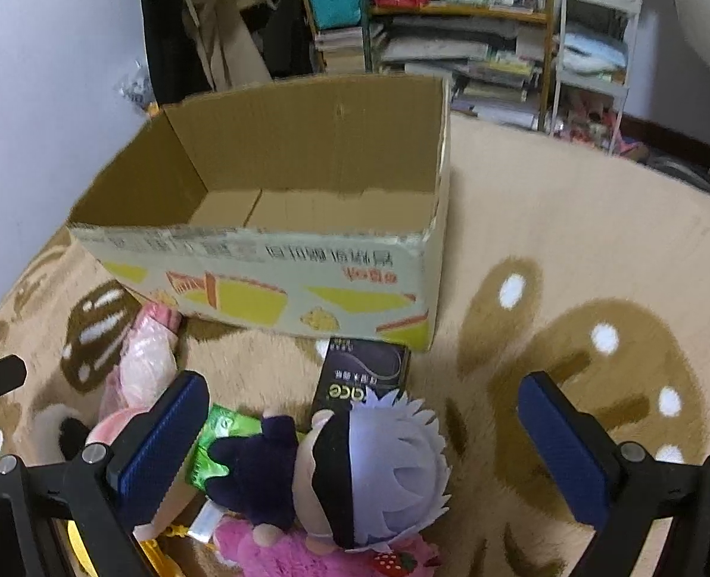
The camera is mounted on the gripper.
From this vantage point, how far off is pixel x=235, y=131, in m? Return JSON.
=> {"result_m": 0.275}
Checking: how far is pixel x=653, y=94 from my camera right now, in m? Return JSON.
=> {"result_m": 0.756}
Compute the depth of pixel x=439, y=459 in camera coordinates. Give it in m. Return JSON.
=> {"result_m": 0.143}
How far off is pixel x=332, y=452 from whoever took this picture, in m? Return JSON.
=> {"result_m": 0.142}
Depth reading at pixel x=475, y=228, in m? Return JSON.
=> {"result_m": 0.276}
Estimate depth: pixel x=373, y=190. Give it in m. Return JSON.
=> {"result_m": 0.302}
